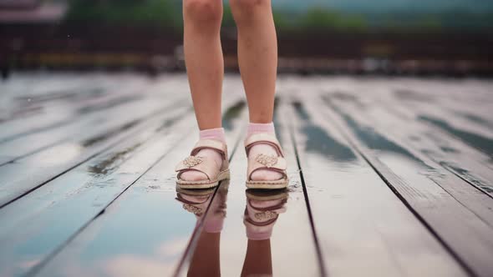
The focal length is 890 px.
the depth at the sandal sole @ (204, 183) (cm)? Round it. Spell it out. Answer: One hundred forty-seven centimetres
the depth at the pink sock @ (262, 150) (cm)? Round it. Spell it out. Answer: One hundred fifty-two centimetres
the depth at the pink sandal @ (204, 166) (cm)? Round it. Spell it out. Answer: One hundred forty-eight centimetres
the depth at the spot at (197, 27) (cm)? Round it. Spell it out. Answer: One hundred fifty-three centimetres
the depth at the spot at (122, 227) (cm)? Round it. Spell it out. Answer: One hundred twenty-five centimetres
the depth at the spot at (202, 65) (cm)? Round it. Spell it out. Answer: One hundred fifty-four centimetres
